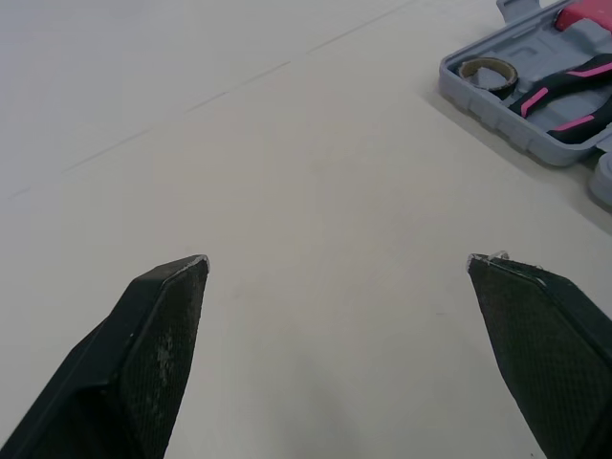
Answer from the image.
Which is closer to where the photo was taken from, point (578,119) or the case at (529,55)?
point (578,119)
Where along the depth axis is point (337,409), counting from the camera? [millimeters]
145 mm
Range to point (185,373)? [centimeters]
8.1 cm
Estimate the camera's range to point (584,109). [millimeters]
248 mm
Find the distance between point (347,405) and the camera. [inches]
5.7 in
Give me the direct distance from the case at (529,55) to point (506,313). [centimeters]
28.1 cm
